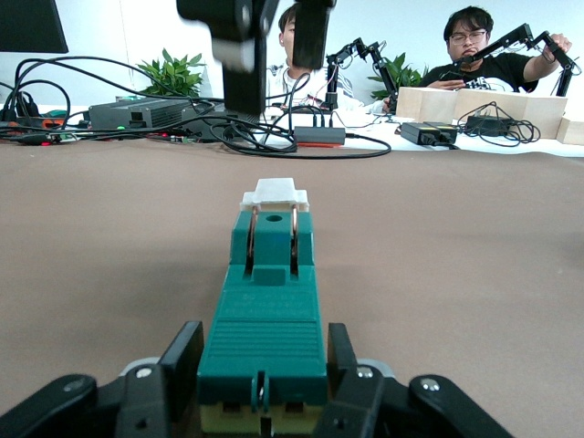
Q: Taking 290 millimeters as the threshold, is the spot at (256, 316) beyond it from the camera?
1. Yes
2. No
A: 2.
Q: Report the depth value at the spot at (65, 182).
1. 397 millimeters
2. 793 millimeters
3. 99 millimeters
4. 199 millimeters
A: 1.
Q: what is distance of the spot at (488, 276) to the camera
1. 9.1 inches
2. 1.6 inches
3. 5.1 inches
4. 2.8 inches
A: 1.
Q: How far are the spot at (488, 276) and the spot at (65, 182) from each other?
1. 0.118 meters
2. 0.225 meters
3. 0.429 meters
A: 3.
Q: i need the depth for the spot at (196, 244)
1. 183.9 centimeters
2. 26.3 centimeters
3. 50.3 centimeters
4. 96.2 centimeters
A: 2.
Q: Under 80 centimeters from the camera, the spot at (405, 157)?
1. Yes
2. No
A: 1.
